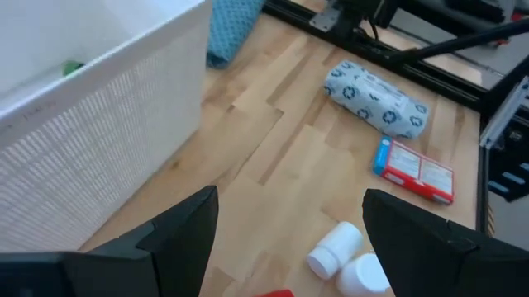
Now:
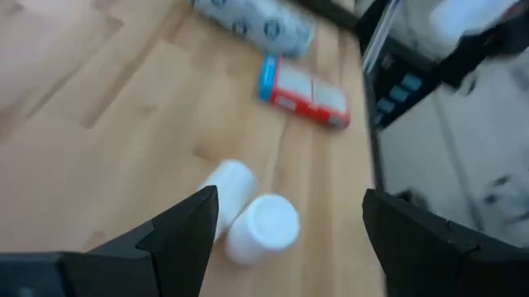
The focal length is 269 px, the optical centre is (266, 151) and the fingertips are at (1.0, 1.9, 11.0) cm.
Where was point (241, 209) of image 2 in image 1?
[351, 258]
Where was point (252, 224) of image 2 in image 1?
[359, 273]
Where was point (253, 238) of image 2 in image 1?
[359, 281]
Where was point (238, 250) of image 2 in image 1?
[349, 289]
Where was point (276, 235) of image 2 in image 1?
[375, 282]
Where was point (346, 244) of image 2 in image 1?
out of view
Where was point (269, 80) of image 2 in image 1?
[382, 159]
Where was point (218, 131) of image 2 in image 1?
[339, 197]
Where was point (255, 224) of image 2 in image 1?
[361, 273]
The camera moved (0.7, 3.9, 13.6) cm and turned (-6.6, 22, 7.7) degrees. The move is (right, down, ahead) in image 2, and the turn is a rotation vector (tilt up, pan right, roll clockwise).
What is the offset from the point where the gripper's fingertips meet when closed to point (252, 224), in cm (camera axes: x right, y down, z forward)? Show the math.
Match in image 1: (359, 273)
Lens distortion: small, but there's too little parallax to triangulate reliably
Depth by eye ≈ 17.9 cm
Right of the camera = (x - centre x) * depth / focal length = (252 - 266) * 17.9 / 269 = -0.9 cm
Down from the camera = (y - centre y) * depth / focal length = (224 - 151) * 17.9 / 269 = 4.9 cm
From the fingertips = (right, down, depth) - fingertips = (-0.9, 4.9, 17.9) - (1.0, 1.9, 11.0) = (-1.9, 3.0, 6.9) cm
Between the fingers? no
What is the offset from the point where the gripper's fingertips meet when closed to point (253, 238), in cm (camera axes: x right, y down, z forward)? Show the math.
Match in image 1: (359, 281)
Lens distortion: small, but there's too little parallax to triangulate reliably
Depth by eye ≈ 17.8 cm
Right of the camera = (x - centre x) * depth / focal length = (253 - 266) * 17.8 / 269 = -0.9 cm
Down from the camera = (y - centre y) * depth / focal length = (238 - 151) * 17.8 / 269 = 5.8 cm
From the fingertips = (right, down, depth) - fingertips = (-0.9, 5.8, 17.8) - (1.0, 1.9, 11.0) = (-1.9, 3.9, 6.8) cm
Between the fingers? no
